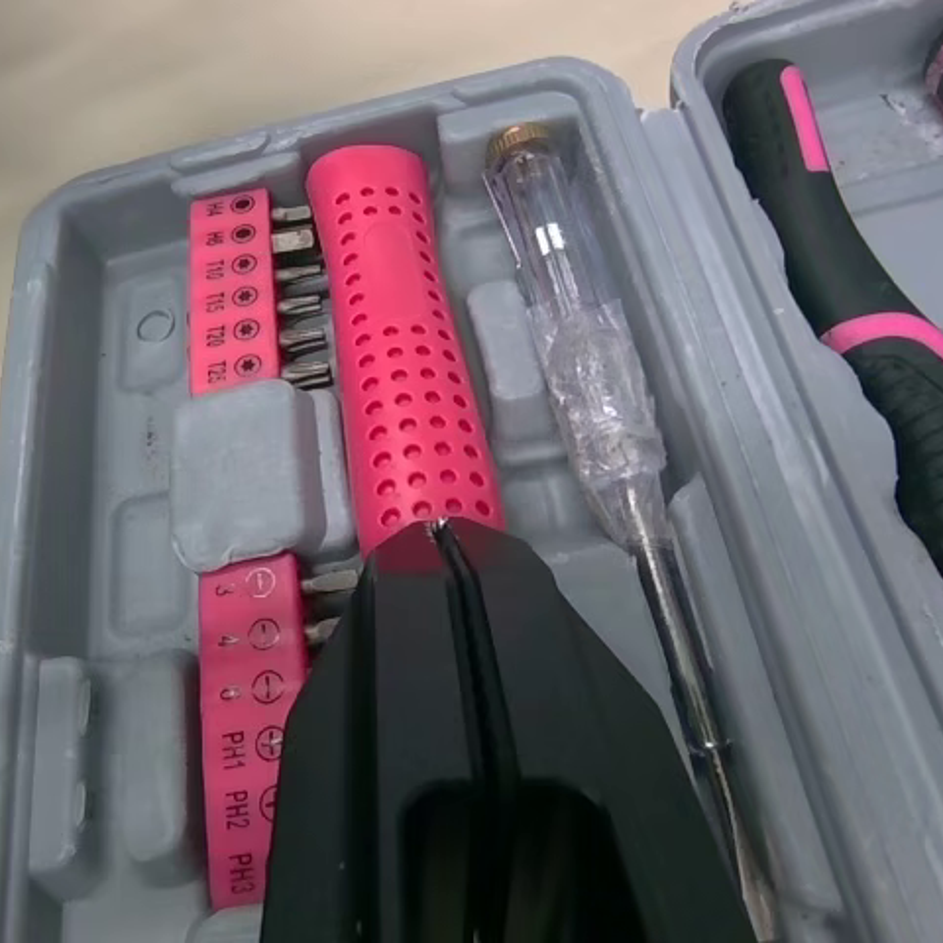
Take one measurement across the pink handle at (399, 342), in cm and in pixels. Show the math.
Physical span ≈ 2.0 cm
Endpoints: (335, 356), (454, 331)
Apparent span = sqrt((454 - 335)^2 + (356 - 331)^2) = 122 px
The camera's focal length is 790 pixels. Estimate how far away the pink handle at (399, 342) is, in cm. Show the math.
Depth = focal length * physical span / apparent span = 790 * 2.0 / 122 = 13.0 cm
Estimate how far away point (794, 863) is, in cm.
9.3
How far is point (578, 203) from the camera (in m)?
0.14
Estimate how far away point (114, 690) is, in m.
0.12
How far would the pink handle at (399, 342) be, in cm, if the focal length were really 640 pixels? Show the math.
Depth = focal length * physical span / apparent span = 640 * 2.0 / 122 = 10.5 cm
